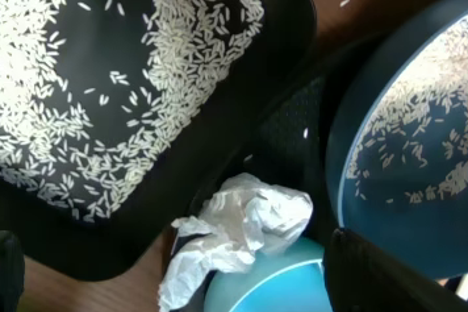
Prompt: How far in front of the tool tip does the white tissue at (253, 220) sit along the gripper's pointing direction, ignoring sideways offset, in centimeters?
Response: approx. 11.6 centimeters

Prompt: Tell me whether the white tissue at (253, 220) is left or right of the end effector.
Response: right

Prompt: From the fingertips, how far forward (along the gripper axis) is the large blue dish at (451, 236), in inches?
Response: approx. 6.2 inches

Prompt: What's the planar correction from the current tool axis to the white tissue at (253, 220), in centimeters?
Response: right: 4.4 centimeters and down: 9.3 centimeters

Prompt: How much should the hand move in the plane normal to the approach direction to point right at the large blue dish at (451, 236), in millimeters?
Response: right: 195 millimeters and down: 144 millimeters

